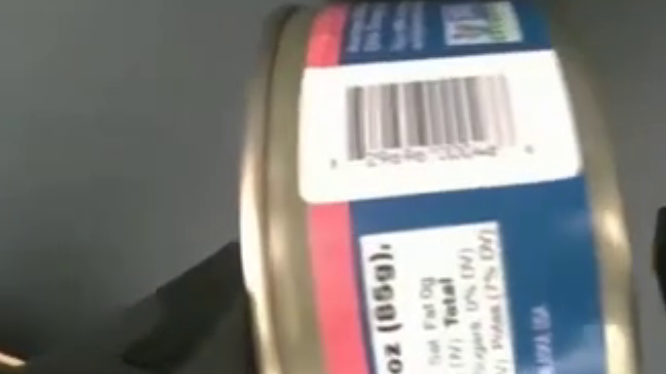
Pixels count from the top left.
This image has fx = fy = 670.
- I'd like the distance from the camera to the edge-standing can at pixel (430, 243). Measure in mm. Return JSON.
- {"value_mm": 79}
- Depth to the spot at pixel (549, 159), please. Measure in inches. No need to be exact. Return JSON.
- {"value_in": 3}
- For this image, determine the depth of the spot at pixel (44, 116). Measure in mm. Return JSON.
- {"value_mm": 165}
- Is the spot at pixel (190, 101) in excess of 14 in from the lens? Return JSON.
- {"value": false}
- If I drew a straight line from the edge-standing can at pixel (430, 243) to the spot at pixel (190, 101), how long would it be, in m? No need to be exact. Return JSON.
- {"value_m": 0.09}
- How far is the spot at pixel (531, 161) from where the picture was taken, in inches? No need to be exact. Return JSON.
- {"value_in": 3}
